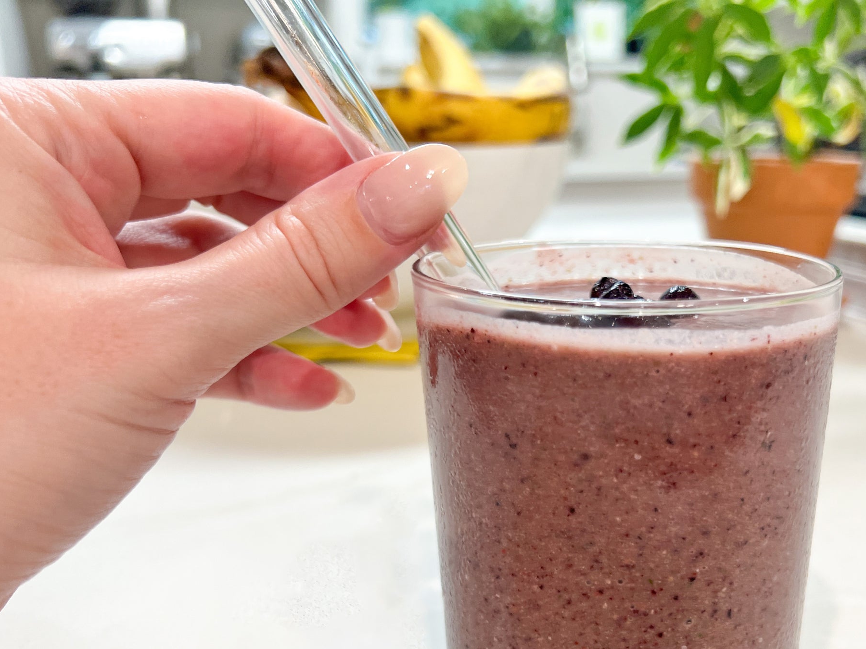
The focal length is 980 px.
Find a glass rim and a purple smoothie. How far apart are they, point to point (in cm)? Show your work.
Glass rim: at (634, 305), depth ≈ 20.2 cm
Purple smoothie: at (623, 480), depth ≈ 21.1 cm
Offset in the image plane ≈ 3.8 cm
Depth offset = 21.1 - 20.2 = 0.9 cm
Distance = √(offset in the image plane² + depth offset²) = √(3.8² + 0.9²) = 3.9 cm
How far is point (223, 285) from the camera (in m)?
0.226
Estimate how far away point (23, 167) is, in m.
0.234
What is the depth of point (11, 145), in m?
0.234
